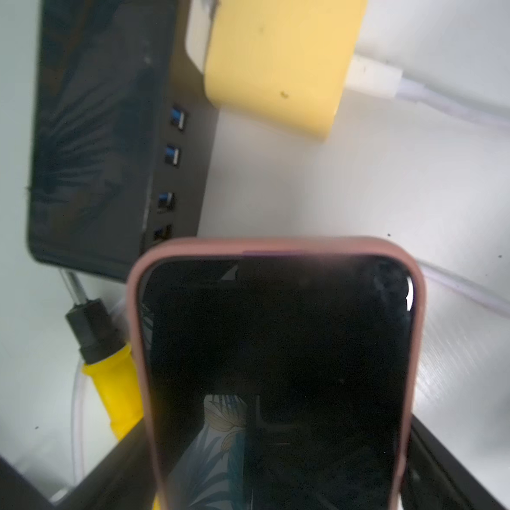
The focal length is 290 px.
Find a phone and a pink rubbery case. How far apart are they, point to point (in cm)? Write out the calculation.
Phone: pixel (275, 331), depth ≈ 7.5 cm
Pink rubbery case: pixel (175, 248), depth ≈ 7.0 cm
Gap across the image ≈ 3.1 cm
Depth gap = 7.5 - 7.0 = 0.5 cm
Straight-line distance = √(gap across the image² + depth gap²) = √(3.1² + 0.5²) = 3.1 cm
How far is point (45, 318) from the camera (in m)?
0.13
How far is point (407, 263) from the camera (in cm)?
7.0
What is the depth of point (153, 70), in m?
0.07
